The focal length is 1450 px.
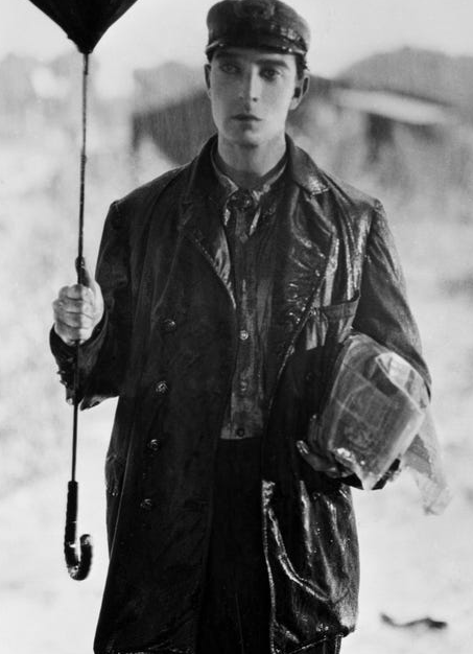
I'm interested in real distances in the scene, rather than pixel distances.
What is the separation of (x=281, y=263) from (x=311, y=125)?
299mm

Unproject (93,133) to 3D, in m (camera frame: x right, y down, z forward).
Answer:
(-0.29, -0.39, 2.90)

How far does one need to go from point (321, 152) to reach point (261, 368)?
46 centimetres

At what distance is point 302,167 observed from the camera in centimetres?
278

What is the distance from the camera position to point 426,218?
2.85m

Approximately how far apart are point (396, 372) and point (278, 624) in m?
0.51

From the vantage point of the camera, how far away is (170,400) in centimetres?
271

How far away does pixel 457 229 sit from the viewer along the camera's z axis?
2843 mm

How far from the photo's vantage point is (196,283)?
2.73 metres

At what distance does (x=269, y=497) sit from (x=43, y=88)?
0.94 meters

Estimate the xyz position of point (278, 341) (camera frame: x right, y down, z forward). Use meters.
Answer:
(0.08, 0.03, 2.69)

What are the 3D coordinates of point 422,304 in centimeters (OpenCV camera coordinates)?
(36, -4, 282)

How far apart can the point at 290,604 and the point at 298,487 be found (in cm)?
22

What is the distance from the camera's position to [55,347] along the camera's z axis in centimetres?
276

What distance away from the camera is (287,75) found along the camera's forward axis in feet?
9.14

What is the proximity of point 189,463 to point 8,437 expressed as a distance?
1.56 ft

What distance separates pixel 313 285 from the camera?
2719 mm

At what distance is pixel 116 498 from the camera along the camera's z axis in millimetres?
2762
